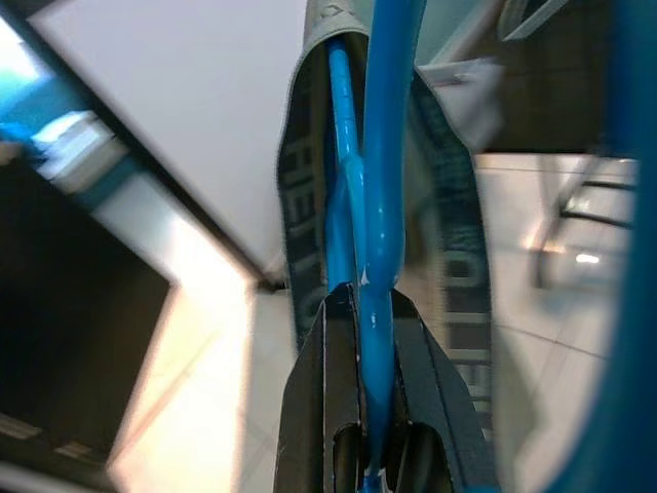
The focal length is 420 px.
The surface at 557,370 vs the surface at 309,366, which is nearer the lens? Checking the surface at 557,370 against the surface at 309,366, the one with less depth is the surface at 309,366.
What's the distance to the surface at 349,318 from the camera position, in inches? From the lens, the surface at 349,318 is about 3 in away.
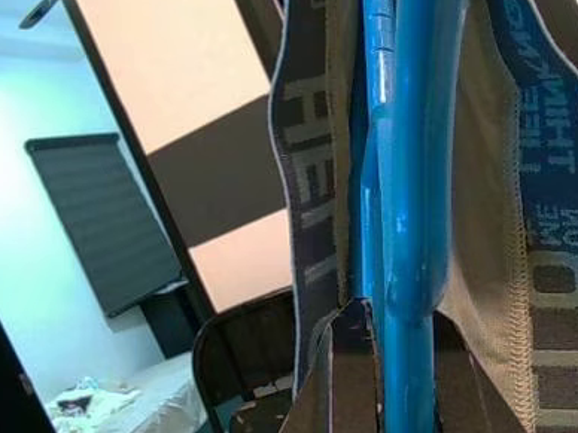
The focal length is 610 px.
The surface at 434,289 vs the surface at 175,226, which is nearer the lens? Checking the surface at 434,289 against the surface at 175,226, the one with less depth is the surface at 434,289.
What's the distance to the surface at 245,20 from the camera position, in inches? From the lens, the surface at 245,20 is about 41 in away.
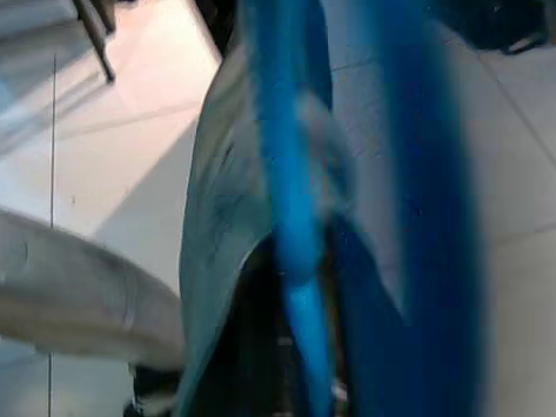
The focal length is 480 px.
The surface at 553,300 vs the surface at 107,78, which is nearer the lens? Checking the surface at 553,300 against the surface at 107,78, the one with less depth is the surface at 553,300.
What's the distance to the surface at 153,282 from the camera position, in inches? From the lens, the surface at 153,282 is about 20 in away.
